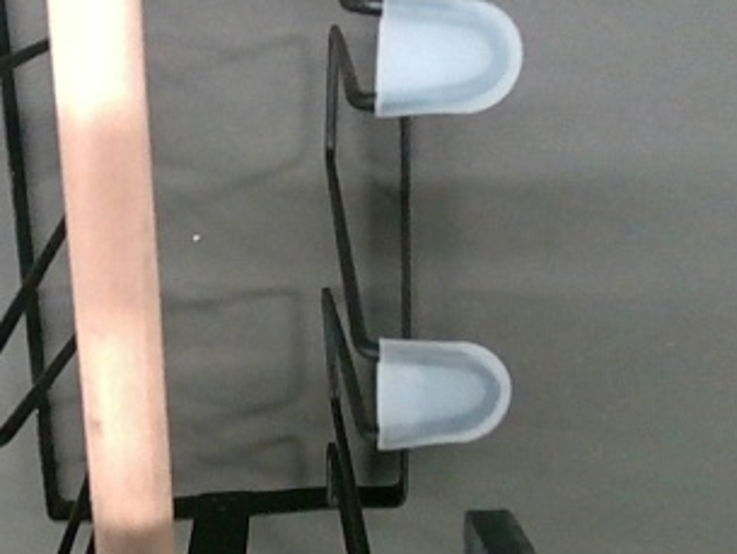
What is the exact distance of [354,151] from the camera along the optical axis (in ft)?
1.030

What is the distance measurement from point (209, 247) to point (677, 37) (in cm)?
16.9

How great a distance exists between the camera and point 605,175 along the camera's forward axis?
1.066 ft

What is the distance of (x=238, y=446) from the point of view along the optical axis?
0.343 meters

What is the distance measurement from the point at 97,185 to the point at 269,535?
0.806ft

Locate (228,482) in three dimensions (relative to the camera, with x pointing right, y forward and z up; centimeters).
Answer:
(-5.2, 34.7, -7.6)

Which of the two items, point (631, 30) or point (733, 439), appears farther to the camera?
point (733, 439)

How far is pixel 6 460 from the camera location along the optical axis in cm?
33.6

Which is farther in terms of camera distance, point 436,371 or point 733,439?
point 733,439

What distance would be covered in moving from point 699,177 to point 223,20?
16.8 cm

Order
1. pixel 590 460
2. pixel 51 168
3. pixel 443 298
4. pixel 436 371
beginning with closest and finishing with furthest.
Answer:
pixel 436 371 < pixel 51 168 < pixel 443 298 < pixel 590 460

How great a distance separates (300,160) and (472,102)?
0.512 ft

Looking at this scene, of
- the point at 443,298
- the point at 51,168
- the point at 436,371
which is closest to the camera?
the point at 436,371

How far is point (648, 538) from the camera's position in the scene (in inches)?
14.56

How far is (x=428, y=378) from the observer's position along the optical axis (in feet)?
0.585

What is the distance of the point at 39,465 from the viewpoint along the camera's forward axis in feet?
1.109

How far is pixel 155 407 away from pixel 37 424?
19.9 cm

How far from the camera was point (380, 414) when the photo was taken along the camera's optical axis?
0.179 meters

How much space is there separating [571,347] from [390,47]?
0.676ft

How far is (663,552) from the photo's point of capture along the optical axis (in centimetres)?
37.2

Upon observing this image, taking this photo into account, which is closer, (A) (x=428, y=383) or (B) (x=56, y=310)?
(A) (x=428, y=383)

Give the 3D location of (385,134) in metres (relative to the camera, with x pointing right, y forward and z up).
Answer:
(0.005, 0.313, 0.048)

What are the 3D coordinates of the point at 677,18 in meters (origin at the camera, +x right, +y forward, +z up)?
(0.099, 0.311, 0.084)
